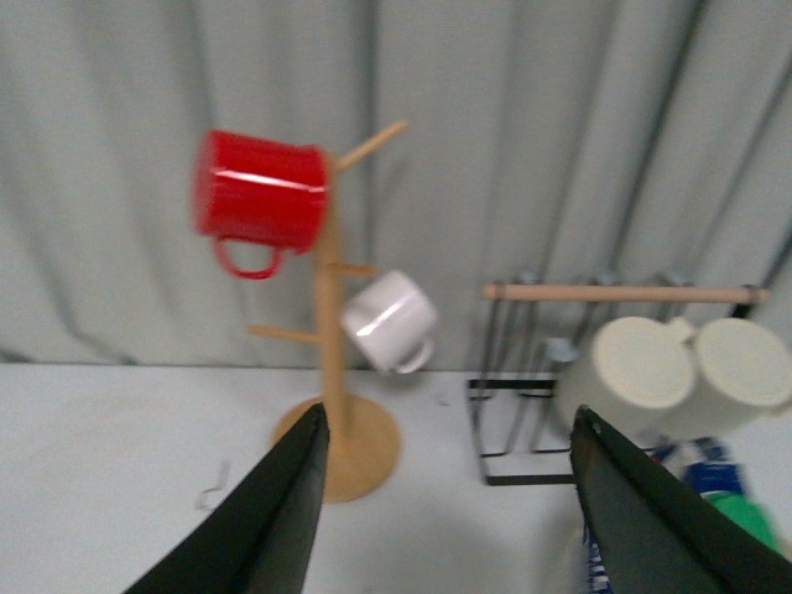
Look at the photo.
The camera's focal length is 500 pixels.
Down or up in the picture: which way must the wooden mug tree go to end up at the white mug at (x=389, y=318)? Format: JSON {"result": "up"}
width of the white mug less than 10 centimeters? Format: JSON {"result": true}
